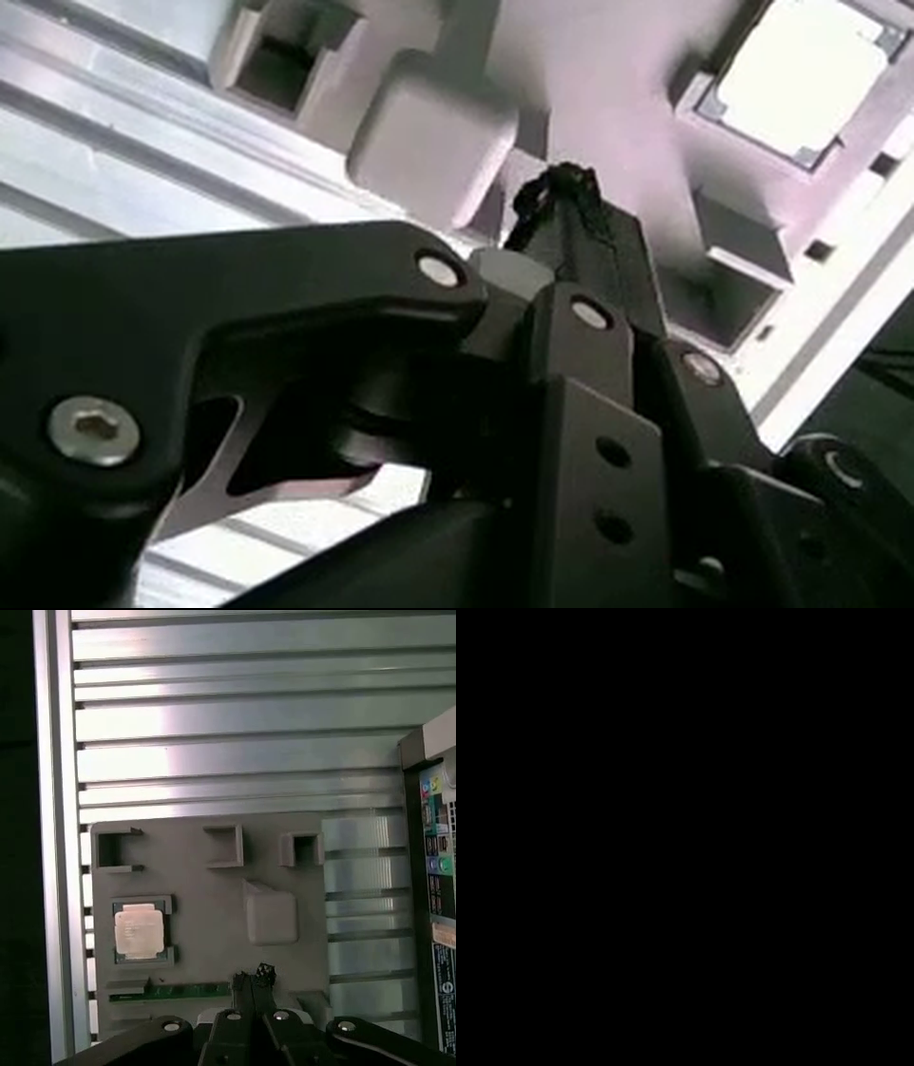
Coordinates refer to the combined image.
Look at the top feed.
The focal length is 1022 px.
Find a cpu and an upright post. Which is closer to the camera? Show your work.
Cpu: at (802, 76), depth ~ 32.4 cm
Upright post: at (438, 134), depth ~ 20.6 cm
Depths: 20.6 < 32.4
Closer to the camera: upright post
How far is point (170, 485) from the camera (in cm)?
7.6
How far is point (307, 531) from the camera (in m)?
0.469
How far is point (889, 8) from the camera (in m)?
0.315
